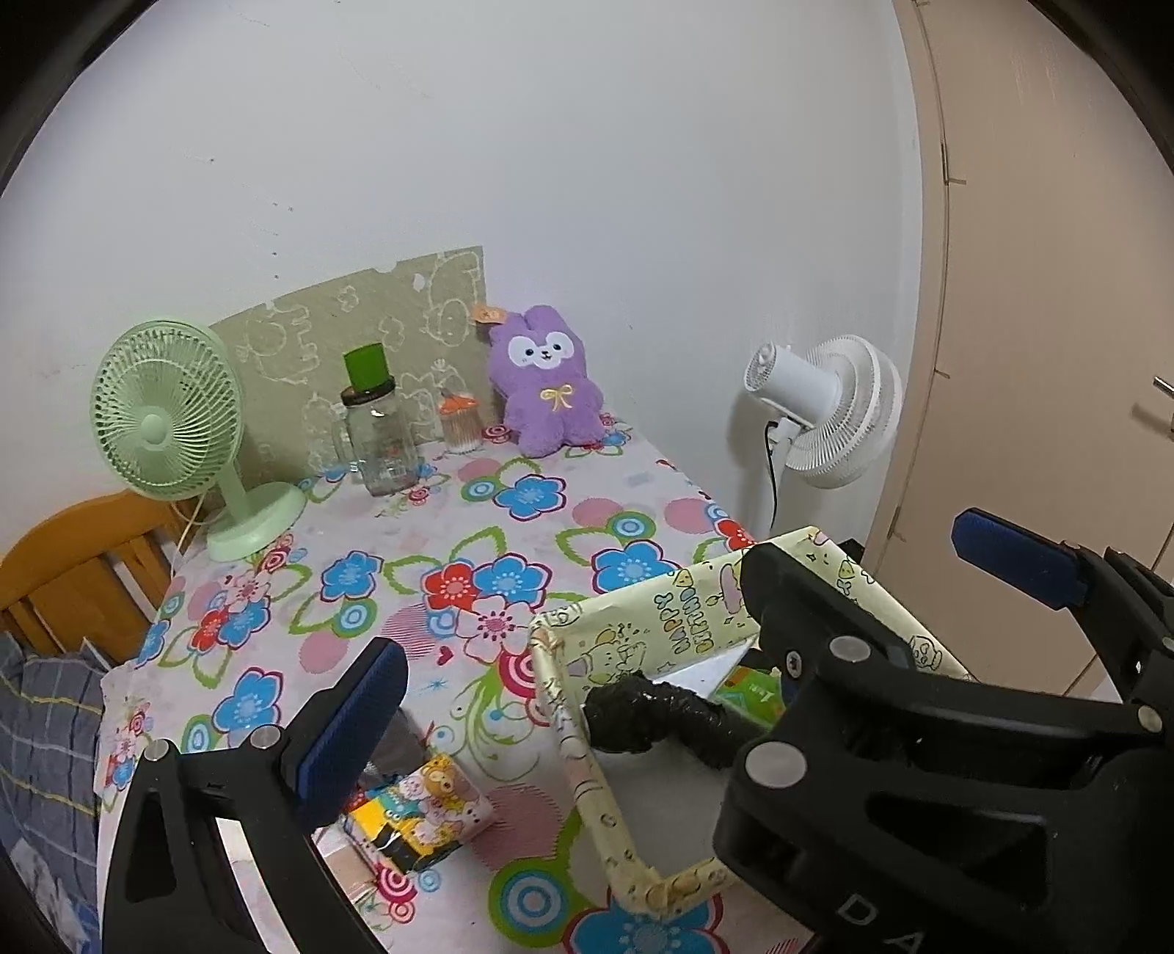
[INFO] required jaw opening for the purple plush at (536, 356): 119mm
